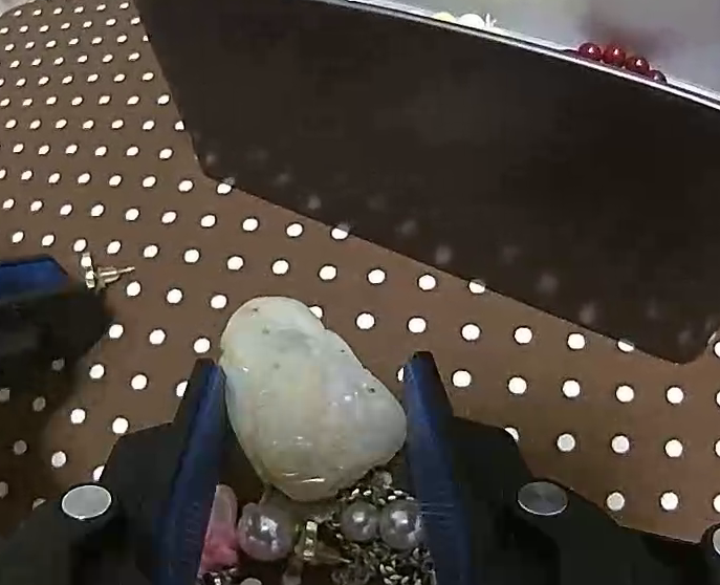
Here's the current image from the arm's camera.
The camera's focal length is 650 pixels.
Query: In this photo, does the spot at x=295, y=250 lie less than 200 millimeters from the point the shot was taken from? True or false?
Result: true
Query: Are the camera and the spot at x=676, y=350 separated by more than 60 millimeters? True or false?
Result: true
Query: closer one? the spot at x=570, y=179 / the spot at x=646, y=322
Answer in a sentence.
Result: The spot at x=570, y=179 is the nearer one.
Query: is the camera less than 100 millimeters away from the spot at x=680, y=385
True or false?
Result: false
Query: Check whether the distance from the camera to the spot at x=642, y=260 is below 200 millimeters. True or false?
Result: true
